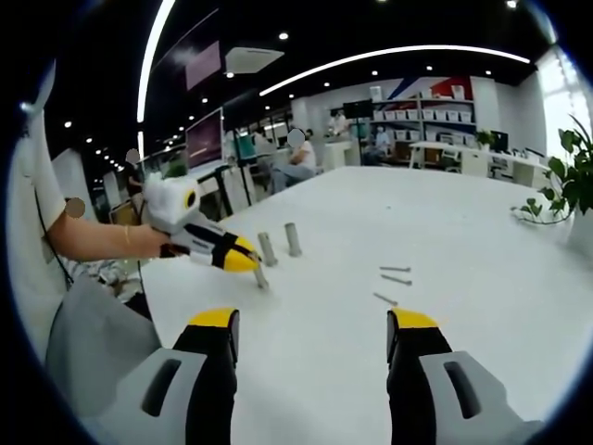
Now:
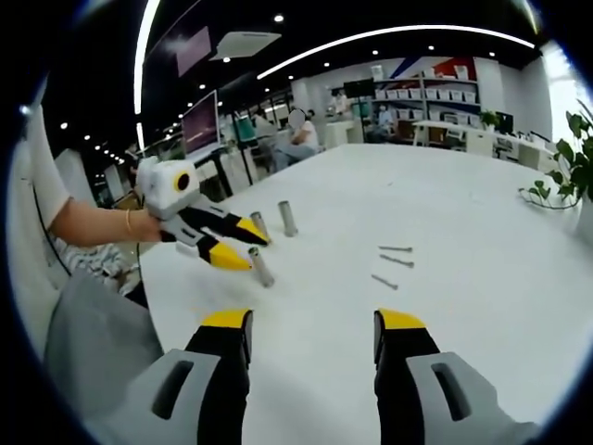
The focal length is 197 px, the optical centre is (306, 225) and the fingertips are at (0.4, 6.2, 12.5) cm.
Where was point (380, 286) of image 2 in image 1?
[381, 303]
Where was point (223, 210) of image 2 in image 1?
[222, 229]
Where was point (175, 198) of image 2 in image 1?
[183, 214]
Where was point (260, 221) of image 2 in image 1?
[267, 241]
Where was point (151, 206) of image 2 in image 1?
[160, 220]
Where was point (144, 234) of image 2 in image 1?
[144, 249]
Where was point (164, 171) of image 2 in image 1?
[175, 188]
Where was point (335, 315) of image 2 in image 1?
[339, 330]
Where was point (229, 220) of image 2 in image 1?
[227, 238]
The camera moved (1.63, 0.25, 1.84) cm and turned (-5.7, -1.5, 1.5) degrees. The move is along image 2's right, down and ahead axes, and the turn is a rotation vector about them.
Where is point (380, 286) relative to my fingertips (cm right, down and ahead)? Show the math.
Same point in image 1: (381, 303)
Lens distortion: too large to triangulate
Estimated depth ≈ 22.5 cm
Right of the camera ≈ 9.2 cm
Down from the camera ≈ 7.6 cm
Offset = (right, down, depth) − fingertips = (9.2, 7.6, 22.5) − (0.4, 6.2, 12.5) = (8.8, 1.4, 10.0) cm
Would the fingertips close on that exact spot? no
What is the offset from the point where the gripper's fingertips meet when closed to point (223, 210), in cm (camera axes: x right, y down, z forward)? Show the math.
Same point in image 1: (222, 229)
Lens distortion: small
Without the rotation = (222, 229) rotated by (5.7, 1.5, -1.5) degrees = (228, 212)
Parallax in x = 228 − 223 = 5 px, too small to triangulate
Estimated depth ≈ 26.0 cm
Right of the camera ≈ -11.7 cm
Down from the camera ≈ -2.1 cm
Offset = (right, down, depth) − fingertips = (-11.7, -2.1, 26.0) − (0.4, 6.2, 12.5) = (-12.1, -8.3, 13.5) cm
Would the fingertips close on that exact spot? no
